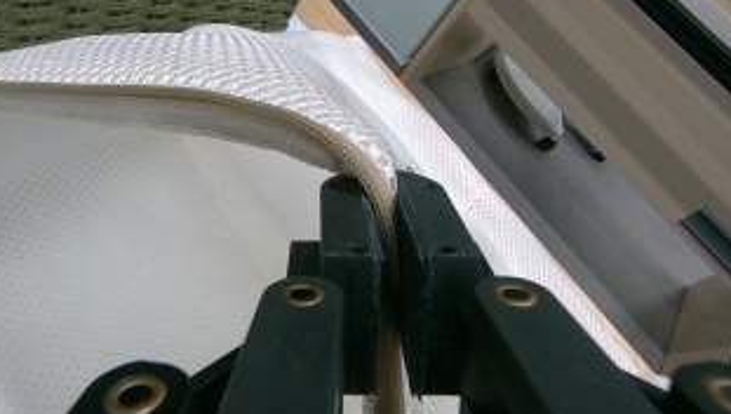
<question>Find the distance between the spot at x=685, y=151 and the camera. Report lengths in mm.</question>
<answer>1230</answer>
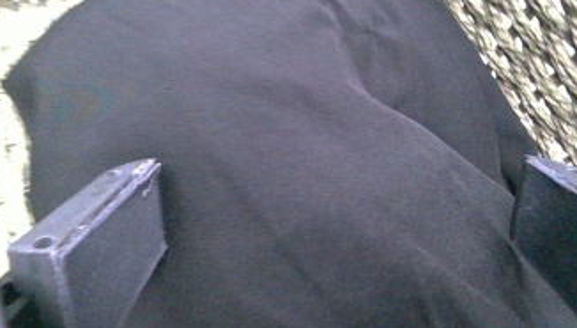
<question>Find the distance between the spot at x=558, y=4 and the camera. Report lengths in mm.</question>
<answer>122</answer>
